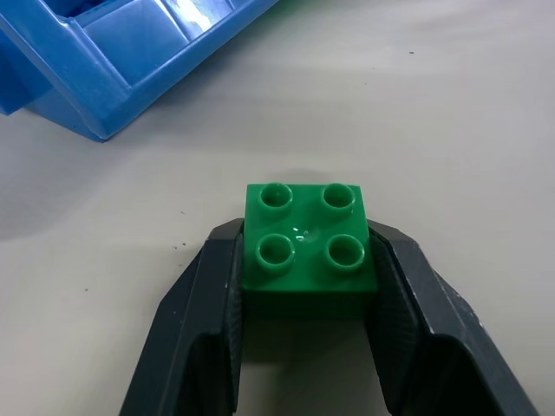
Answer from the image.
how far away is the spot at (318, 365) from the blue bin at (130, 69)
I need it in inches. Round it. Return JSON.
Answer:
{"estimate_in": 4}
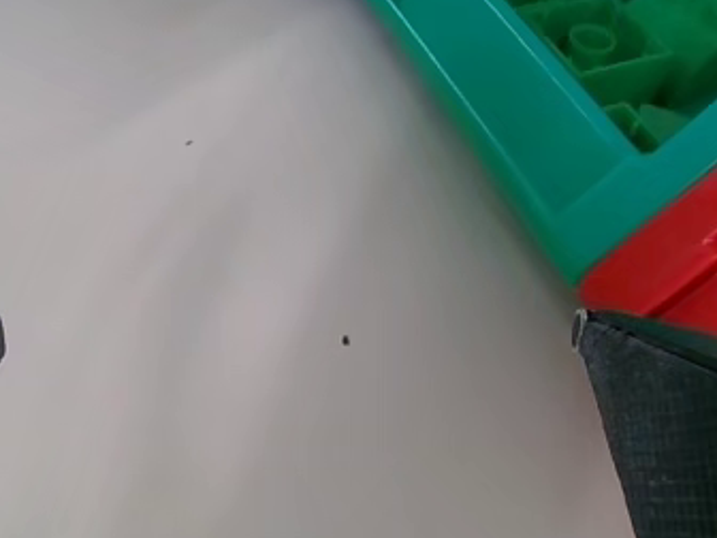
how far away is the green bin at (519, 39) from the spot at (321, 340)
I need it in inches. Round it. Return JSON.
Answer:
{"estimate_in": 4}
